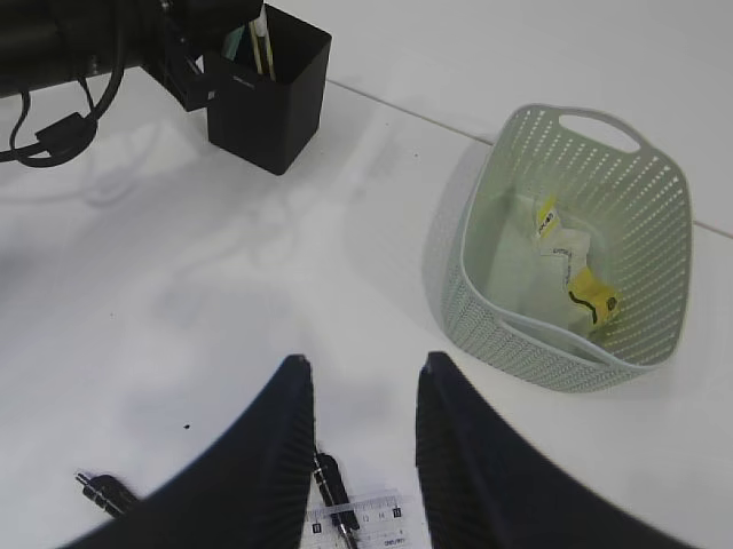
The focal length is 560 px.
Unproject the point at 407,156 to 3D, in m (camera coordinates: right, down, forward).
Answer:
(0.036, -0.090, 0.524)

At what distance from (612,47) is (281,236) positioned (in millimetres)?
476

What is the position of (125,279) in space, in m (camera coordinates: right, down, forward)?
(-0.177, 0.020, 0.412)

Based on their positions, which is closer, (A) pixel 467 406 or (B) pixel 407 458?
(A) pixel 467 406

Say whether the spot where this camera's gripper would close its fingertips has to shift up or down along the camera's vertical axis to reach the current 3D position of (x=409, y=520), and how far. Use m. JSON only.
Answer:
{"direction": "down", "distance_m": 0.143}

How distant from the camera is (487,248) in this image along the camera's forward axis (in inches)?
18.80

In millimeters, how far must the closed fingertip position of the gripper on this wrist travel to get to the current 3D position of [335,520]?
257

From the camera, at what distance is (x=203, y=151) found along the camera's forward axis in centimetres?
48.8

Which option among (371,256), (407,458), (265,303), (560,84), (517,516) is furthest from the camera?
(560,84)

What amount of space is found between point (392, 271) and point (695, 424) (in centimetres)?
25.5

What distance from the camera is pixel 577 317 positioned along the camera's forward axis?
0.454 metres

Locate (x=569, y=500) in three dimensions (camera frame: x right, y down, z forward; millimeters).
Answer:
(24, 30, 68)

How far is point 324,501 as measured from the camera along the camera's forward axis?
34.8 cm

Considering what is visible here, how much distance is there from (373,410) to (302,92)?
0.243m

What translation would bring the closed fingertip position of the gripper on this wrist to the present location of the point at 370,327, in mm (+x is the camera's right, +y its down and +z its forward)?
(3, 32, 302)

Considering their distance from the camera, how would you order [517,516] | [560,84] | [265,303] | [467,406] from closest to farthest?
[517,516]
[467,406]
[265,303]
[560,84]

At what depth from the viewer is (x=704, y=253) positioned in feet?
1.706

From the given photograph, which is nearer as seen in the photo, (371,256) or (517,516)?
(517,516)

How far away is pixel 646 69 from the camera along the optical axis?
0.657 meters

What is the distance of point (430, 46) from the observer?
0.619 m

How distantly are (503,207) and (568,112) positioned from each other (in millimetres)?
98

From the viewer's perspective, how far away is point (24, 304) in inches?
15.35

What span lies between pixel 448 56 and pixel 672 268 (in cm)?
33.4

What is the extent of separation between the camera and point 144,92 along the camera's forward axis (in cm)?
51.4

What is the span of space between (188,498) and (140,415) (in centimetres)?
32.8

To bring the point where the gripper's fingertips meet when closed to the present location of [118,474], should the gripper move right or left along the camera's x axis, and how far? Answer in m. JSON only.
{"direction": "left", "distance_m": 0.150}

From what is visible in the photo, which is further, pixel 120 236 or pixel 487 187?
pixel 487 187
